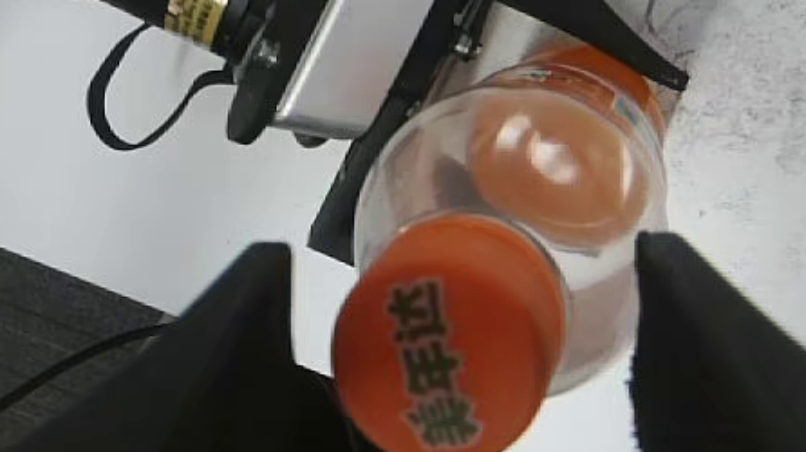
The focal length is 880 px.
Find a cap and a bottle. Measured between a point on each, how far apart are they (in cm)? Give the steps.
Cap: pixel (450, 329), depth ~ 10.6 cm
Bottle: pixel (506, 203), depth ~ 14.6 cm
Difference across the image ~ 1.4 cm
Depth difference = 14.6 - 10.6 = 4.0 cm
Total distance = sqrt(difference across the image**2 + depth difference**2) = sqrt(1.4**2 + 4.0**2) = 4.2 cm
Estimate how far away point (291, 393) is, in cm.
11.7
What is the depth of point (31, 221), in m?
0.400
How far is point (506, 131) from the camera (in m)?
0.153
